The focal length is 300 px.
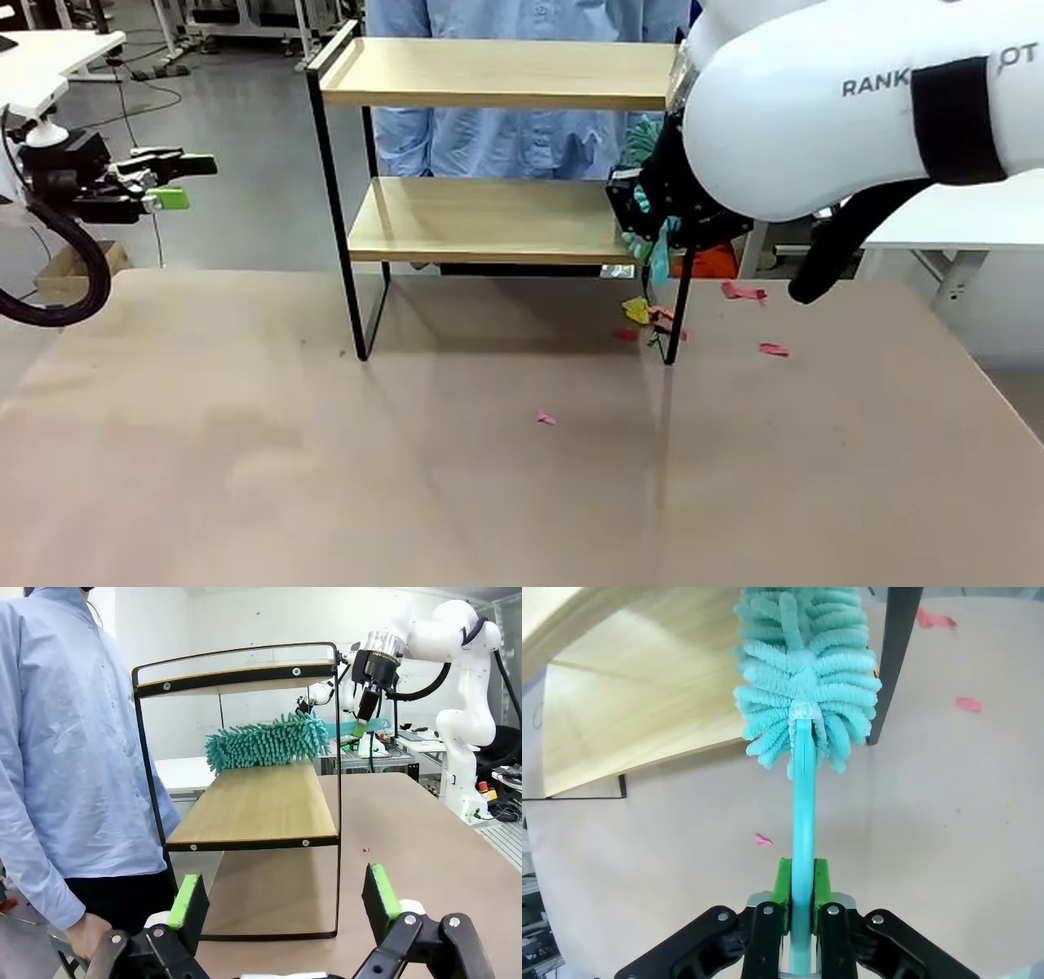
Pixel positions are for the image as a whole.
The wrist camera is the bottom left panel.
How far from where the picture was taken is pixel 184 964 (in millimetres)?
79

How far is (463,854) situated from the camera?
495 millimetres

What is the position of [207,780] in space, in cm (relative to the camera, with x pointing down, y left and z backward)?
(-3.0, 21.8, -119.1)

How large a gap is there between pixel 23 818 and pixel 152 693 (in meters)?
0.256

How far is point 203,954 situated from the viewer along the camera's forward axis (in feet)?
1.149

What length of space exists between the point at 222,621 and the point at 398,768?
266.7 cm

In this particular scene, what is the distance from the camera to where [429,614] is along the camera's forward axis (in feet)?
9.889

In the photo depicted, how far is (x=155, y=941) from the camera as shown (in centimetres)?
8.8

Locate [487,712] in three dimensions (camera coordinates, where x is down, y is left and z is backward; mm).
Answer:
(-242, -731, -729)

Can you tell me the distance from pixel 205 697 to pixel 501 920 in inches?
140.34

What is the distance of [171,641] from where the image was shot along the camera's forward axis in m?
2.625

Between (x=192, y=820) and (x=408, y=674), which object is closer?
(x=192, y=820)

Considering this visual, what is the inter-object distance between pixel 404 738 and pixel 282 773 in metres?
2.050

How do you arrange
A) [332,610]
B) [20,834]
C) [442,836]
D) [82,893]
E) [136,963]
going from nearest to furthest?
[136,963]
[20,834]
[82,893]
[442,836]
[332,610]

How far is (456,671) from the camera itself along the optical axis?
10.283ft

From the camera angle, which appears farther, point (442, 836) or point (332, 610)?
point (332, 610)

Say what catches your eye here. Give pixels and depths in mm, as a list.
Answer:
- fluffy teal duster (266, 741): 637 mm

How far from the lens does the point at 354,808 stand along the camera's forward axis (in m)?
0.783
